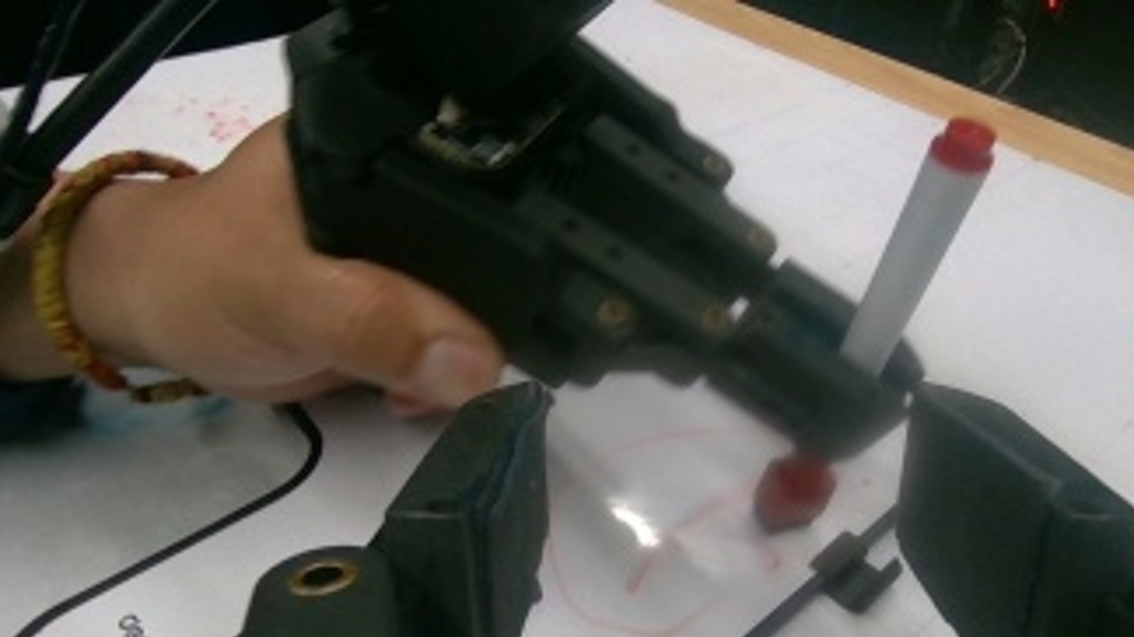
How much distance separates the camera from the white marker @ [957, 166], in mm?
Looks like 130 millimetres.
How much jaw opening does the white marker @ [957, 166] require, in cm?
Probably around 1.1 centimetres.
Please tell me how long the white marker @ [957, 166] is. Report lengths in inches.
My estimate is 2.1 inches.
